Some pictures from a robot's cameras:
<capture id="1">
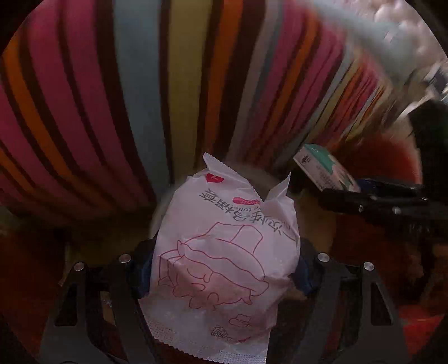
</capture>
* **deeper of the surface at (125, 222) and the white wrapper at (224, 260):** surface at (125, 222)
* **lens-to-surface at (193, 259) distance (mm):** 65
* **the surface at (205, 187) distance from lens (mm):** 91
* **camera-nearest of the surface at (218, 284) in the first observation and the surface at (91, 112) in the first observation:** surface at (218, 284) in the first observation
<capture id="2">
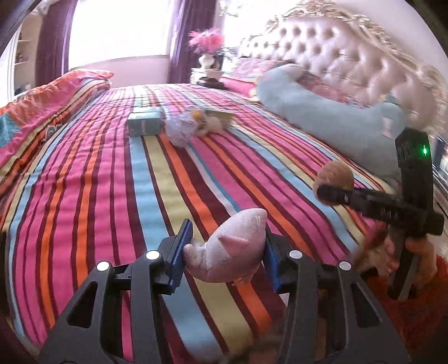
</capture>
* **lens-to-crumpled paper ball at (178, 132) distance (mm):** 324
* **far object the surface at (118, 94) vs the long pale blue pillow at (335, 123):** surface at (118, 94)
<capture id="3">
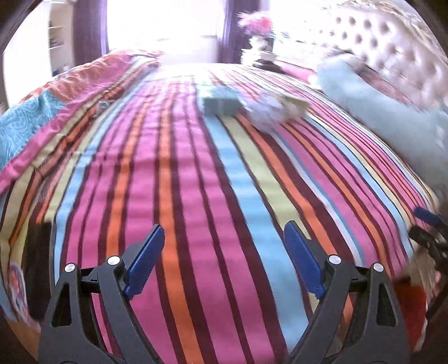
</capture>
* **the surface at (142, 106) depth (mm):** 415
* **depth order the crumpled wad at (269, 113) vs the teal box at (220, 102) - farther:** teal box
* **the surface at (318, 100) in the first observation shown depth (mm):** 215
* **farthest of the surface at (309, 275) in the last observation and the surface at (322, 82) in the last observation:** surface at (322, 82) in the last observation
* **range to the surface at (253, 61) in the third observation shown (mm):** 1155
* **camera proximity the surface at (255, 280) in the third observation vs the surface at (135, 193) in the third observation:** surface at (255, 280) in the third observation
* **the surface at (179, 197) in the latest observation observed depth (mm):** 208
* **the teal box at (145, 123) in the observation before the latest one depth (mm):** 367
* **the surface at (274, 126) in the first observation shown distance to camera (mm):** 231
